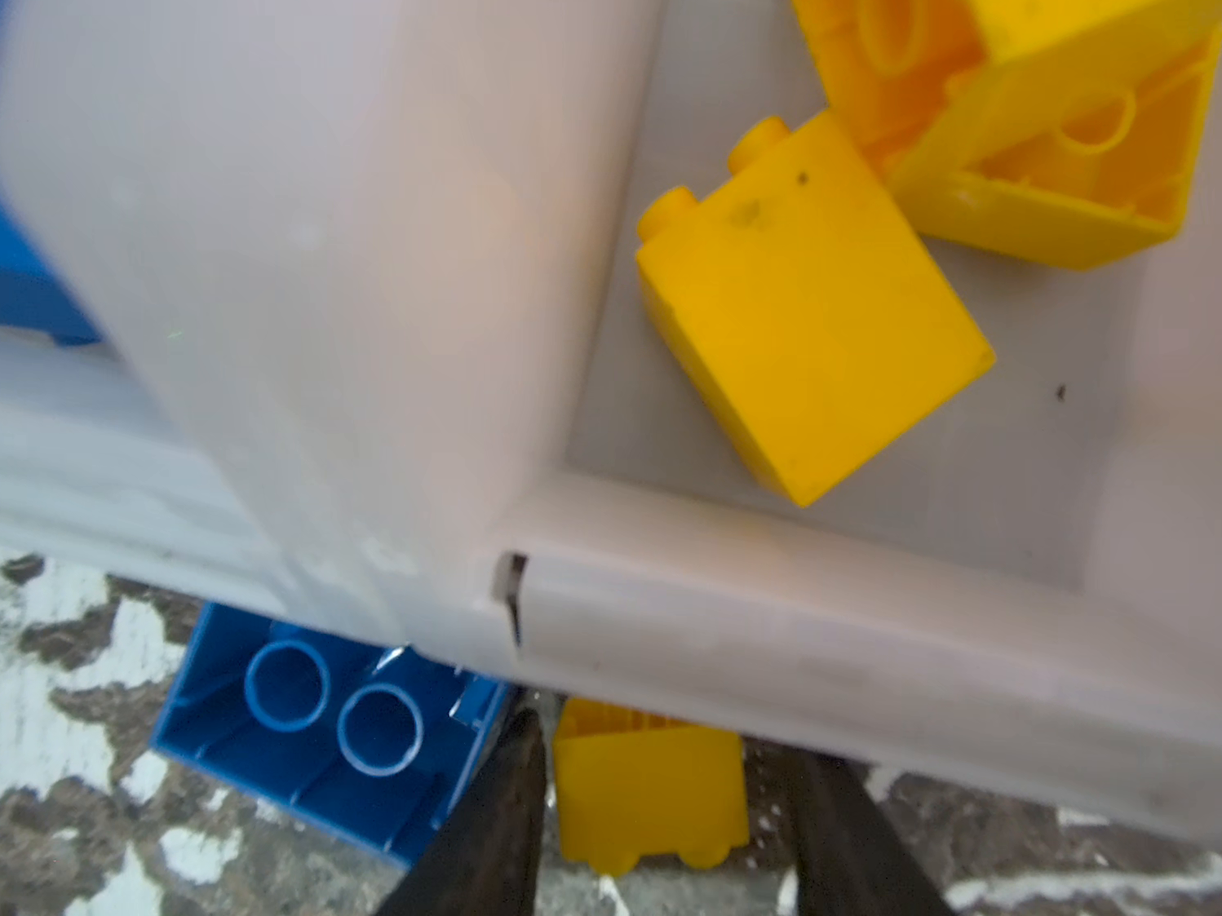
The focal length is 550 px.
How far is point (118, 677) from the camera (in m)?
0.11
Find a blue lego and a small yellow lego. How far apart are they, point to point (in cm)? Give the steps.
Blue lego: at (348, 730), depth ≈ 8.6 cm
Small yellow lego: at (816, 326), depth ≈ 7.1 cm
Difference across the image ≈ 8.9 cm
Depth difference = 8.6 - 7.1 = 1.5 cm
Distance = √(difference across the image² + depth difference²) = √(8.9² + 1.5²) = 9.0 cm
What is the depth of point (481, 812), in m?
0.07
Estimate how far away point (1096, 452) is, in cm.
10.3
